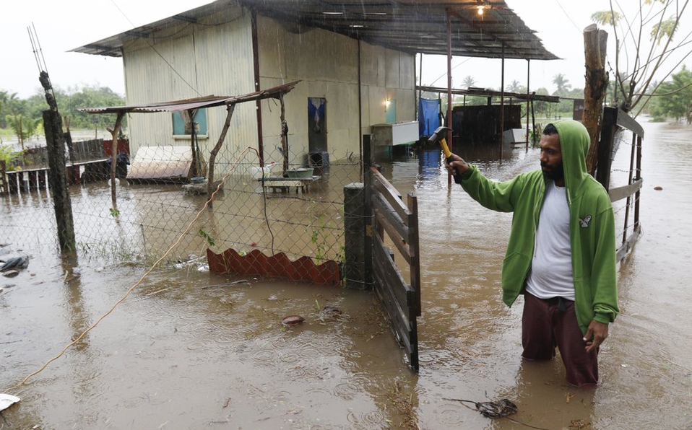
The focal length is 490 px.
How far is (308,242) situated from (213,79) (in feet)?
28.6

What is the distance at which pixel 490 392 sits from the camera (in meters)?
2.84

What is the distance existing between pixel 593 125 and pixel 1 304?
5.41 metres

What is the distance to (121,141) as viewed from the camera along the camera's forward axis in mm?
18406

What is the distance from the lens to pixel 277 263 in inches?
189

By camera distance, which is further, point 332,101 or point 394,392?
point 332,101

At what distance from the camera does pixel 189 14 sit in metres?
12.8

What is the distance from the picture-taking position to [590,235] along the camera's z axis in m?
2.56

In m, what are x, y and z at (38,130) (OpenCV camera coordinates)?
(-19.06, -5.22, 30.59)

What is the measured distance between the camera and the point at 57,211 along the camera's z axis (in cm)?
564

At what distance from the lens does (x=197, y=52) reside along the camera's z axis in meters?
13.9

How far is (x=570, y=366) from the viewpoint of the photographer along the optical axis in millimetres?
2775

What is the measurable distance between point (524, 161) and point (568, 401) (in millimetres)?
15210

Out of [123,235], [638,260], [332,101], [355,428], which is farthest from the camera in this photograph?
[332,101]

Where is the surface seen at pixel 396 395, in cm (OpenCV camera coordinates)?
(29, 103, 281)

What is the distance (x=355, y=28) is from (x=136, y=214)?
9405mm

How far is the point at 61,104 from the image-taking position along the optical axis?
42562mm

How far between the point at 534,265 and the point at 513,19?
33.8ft

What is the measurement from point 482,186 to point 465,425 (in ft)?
4.53

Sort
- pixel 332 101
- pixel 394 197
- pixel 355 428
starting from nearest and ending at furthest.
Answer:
pixel 355 428
pixel 394 197
pixel 332 101

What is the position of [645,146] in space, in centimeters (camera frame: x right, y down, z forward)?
(1327, -302, 2186)

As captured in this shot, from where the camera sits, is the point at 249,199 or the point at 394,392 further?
the point at 249,199

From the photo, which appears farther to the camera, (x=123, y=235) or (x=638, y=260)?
(x=123, y=235)
